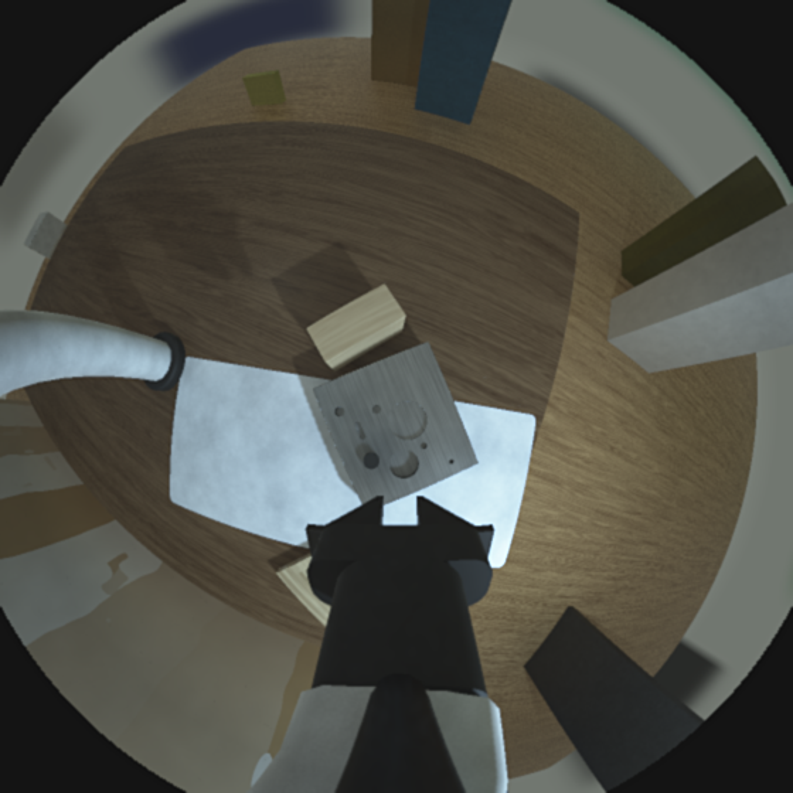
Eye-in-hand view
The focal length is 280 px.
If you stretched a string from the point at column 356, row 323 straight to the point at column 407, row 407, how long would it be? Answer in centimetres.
around 10.7cm

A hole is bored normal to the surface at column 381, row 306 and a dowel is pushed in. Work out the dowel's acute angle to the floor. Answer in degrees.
around 90°

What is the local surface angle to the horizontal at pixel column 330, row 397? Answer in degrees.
around 0°

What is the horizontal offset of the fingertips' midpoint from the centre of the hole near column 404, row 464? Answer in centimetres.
around 1.3cm

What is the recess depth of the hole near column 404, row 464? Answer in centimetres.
around 1.0cm

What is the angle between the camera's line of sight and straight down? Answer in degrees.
around 5°

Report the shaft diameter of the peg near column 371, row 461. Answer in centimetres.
around 1.8cm

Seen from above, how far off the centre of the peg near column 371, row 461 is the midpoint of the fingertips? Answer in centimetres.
around 2.4cm

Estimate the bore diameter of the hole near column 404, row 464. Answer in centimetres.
around 3.3cm

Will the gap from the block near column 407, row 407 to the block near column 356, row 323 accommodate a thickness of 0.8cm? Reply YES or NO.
YES

